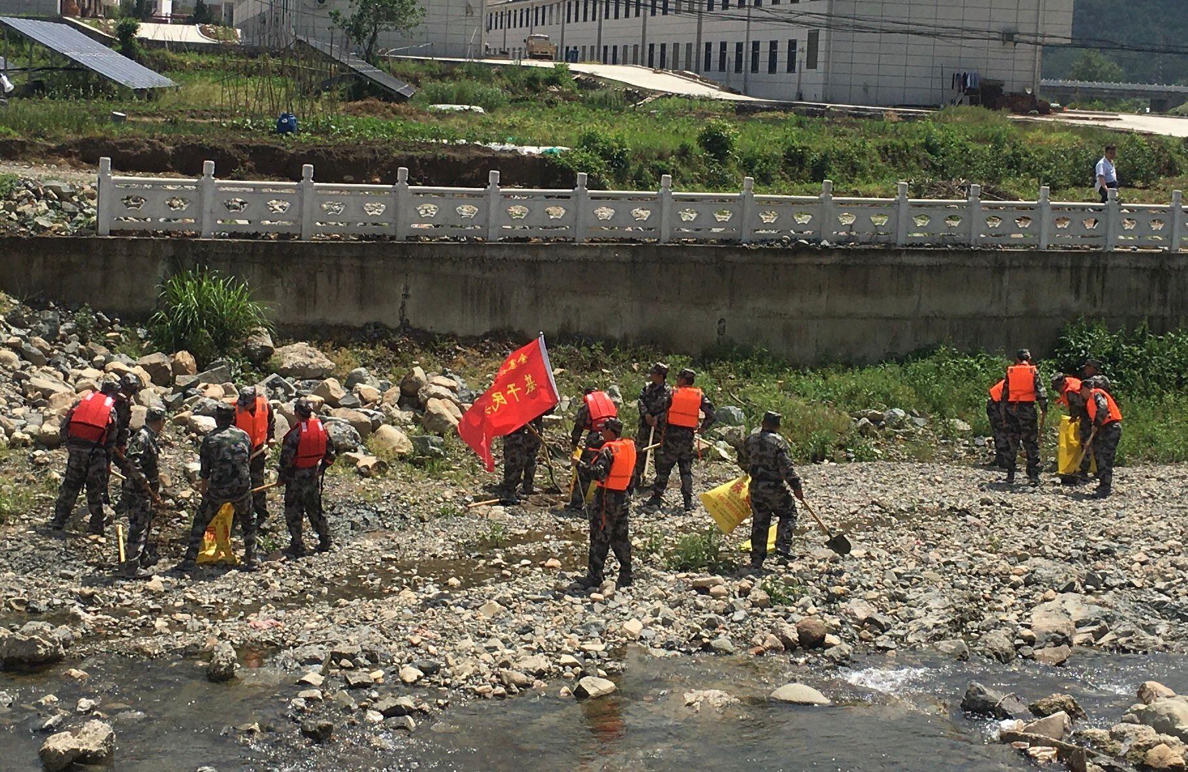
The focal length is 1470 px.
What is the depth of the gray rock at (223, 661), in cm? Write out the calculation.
Endpoints: (228, 642), (217, 682)
Real span: about 31.5 cm
Span in the image = sqrt((228 - 217)^2 + (682 - 642)^2) = 41 px
Depth = focal length * real span / span in the image = 1470 * 31.5 / 41 = 1129.4 cm
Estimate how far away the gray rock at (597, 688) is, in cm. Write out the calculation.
Endpoints: (573, 689), (616, 688)
Real span: about 32.4 cm
Span in the image = sqrt((616 - 573)^2 + (689 - 688)^2) = 43 px
Depth = focal length * real span / span in the image = 1470 * 32.4 / 43 = 1107.6 cm
